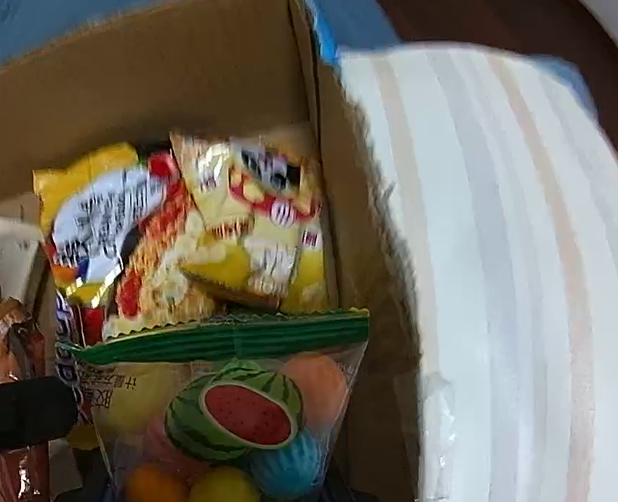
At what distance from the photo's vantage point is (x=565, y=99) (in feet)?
0.897

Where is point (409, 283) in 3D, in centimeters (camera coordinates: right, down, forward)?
(2.8, 0.8, 12.2)

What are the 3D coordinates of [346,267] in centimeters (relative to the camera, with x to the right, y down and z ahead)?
(1.6, 0.7, 18.9)

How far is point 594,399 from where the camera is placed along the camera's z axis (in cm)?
18.5

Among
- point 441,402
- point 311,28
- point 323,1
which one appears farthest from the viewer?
point 323,1

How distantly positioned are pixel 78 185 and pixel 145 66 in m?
0.081

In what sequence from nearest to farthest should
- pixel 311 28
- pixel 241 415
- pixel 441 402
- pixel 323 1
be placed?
pixel 241 415 → pixel 311 28 → pixel 441 402 → pixel 323 1

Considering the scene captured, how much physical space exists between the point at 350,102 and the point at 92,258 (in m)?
0.138

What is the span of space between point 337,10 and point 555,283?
722 millimetres

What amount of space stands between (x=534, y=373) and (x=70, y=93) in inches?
10.59

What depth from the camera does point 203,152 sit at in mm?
199

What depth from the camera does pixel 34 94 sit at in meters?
0.191

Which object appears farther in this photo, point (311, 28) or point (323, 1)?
point (323, 1)

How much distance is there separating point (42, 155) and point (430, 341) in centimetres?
24.3

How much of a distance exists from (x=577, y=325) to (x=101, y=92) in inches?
10.49

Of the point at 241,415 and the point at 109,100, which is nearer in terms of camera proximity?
the point at 241,415

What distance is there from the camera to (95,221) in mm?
210

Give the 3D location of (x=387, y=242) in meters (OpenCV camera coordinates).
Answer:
(0.022, -0.003, 0.126)

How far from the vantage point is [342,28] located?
738 mm

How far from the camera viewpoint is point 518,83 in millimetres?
268

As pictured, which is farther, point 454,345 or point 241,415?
point 454,345

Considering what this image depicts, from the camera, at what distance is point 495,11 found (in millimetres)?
1421

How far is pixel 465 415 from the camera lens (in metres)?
0.197
